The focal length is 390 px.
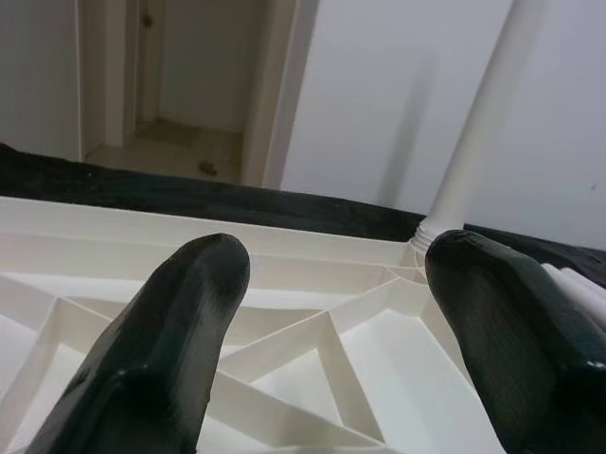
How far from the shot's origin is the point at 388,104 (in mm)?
493

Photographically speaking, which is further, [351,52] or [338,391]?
[351,52]

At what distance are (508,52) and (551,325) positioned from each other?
0.312m

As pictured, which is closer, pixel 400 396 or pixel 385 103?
pixel 400 396

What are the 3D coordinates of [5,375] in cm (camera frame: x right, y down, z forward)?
(-13.1, 6.5, 16.7)

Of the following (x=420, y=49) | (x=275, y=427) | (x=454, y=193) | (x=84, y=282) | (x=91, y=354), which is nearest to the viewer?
(x=91, y=354)

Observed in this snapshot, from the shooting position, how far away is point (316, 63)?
46.6cm

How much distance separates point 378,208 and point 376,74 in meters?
0.166

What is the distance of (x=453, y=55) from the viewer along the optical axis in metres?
0.471

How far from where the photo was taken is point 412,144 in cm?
51.6

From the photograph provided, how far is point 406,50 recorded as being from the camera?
467 mm

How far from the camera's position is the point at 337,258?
12.44 inches

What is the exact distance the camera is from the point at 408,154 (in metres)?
0.521

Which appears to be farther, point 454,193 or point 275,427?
point 454,193

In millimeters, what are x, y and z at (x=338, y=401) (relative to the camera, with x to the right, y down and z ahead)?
(17, 94, 205)

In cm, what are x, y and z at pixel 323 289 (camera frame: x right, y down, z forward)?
(1.2, 4.9, 29.1)

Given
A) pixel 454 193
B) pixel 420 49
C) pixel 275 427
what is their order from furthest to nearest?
pixel 420 49 > pixel 454 193 > pixel 275 427

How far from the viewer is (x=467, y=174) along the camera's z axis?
342 millimetres

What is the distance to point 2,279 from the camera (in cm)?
20.8

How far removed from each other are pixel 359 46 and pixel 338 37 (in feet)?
0.090

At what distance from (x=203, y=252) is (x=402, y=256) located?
0.924 feet

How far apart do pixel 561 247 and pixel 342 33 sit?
427 millimetres
